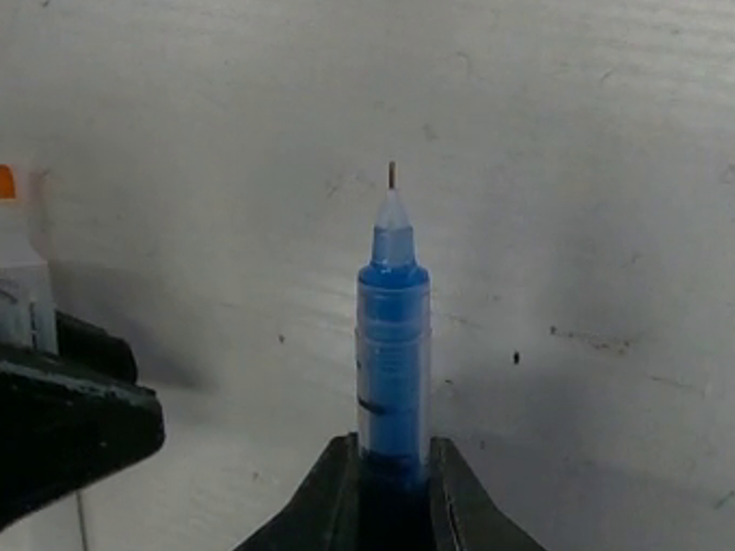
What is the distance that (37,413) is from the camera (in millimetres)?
135

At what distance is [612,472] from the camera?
146 mm

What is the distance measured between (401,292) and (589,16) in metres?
0.062

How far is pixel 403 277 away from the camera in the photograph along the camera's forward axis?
0.105m

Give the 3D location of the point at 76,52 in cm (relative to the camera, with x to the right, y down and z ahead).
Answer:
(-5.8, -4.4, 17.3)

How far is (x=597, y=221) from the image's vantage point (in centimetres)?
14.0

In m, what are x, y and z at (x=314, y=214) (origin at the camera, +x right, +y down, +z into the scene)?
(-0.010, -0.011, 0.159)

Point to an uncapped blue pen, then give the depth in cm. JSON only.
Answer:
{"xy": [392, 325], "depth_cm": 10.5}

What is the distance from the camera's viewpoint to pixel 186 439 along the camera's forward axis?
178 mm

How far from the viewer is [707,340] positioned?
13.7cm

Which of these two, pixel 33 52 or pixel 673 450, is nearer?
pixel 673 450

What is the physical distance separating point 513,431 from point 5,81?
0.125 metres

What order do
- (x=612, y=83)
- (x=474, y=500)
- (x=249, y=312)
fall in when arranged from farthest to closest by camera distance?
(x=249, y=312) → (x=612, y=83) → (x=474, y=500)

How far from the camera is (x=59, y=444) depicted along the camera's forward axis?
0.140 meters

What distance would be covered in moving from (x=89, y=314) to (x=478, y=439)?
86mm

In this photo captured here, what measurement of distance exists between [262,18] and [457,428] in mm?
83

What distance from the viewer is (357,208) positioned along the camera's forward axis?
6.15 inches

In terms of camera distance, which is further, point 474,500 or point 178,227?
point 178,227
